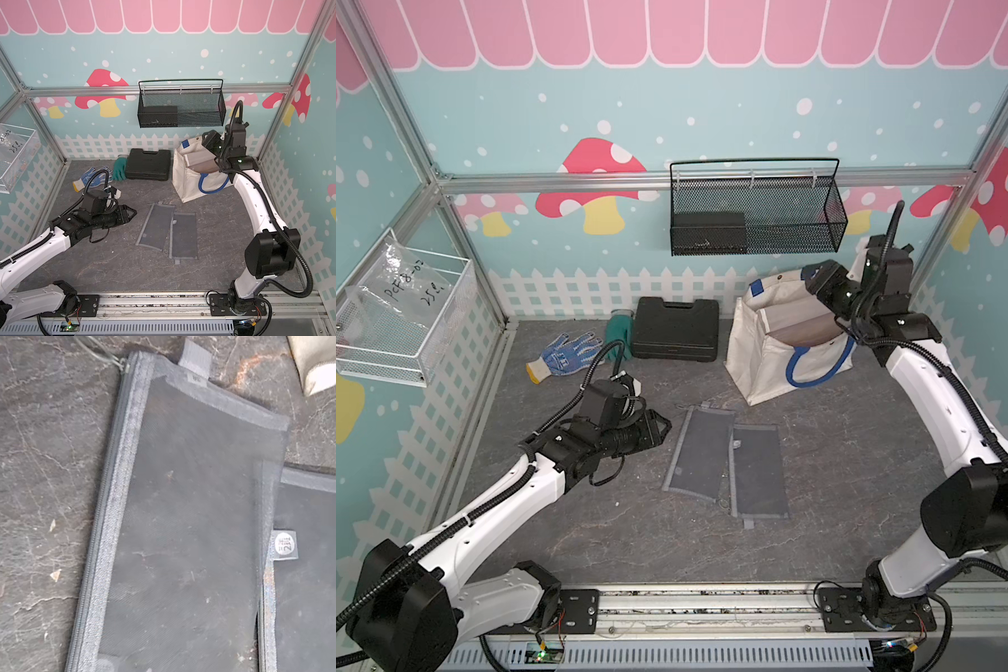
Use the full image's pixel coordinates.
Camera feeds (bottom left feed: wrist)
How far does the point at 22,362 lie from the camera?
0.798 ft

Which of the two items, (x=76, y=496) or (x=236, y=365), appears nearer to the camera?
(x=76, y=496)

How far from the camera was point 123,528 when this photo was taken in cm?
25.7

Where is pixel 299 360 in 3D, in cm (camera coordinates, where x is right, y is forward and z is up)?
(10.4, 34.1, 10.2)

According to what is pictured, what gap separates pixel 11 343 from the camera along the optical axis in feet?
0.792

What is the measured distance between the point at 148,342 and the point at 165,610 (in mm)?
154

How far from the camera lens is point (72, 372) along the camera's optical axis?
0.256 metres

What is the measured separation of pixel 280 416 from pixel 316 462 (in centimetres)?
6.2

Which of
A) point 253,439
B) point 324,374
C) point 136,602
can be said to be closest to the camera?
point 136,602

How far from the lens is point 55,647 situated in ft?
0.752

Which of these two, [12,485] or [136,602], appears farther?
[136,602]

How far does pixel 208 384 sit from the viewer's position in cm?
28.0

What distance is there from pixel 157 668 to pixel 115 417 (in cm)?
14.0

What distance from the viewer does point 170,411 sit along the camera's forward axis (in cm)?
28.2

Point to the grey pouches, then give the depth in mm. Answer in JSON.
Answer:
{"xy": [182, 571], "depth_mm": 272}

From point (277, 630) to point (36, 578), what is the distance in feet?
0.555

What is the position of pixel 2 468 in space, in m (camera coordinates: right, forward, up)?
(-0.080, 0.230, 0.014)

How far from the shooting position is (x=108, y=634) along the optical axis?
0.243 meters
